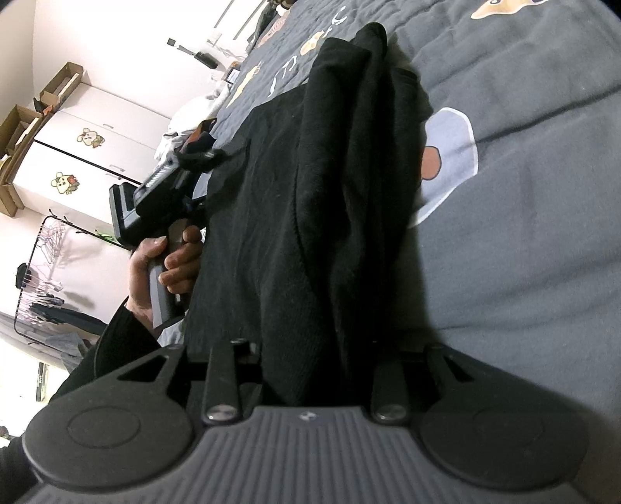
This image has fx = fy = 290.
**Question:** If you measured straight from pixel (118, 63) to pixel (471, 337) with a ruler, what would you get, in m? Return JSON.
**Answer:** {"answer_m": 2.84}

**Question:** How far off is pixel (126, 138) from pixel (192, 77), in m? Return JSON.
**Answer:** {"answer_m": 0.78}

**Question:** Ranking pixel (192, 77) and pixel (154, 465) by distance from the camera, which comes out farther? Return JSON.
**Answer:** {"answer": "pixel (192, 77)"}

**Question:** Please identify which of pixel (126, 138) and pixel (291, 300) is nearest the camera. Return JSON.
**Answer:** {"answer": "pixel (291, 300)"}

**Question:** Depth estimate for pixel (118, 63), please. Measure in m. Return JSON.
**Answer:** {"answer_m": 1.63}

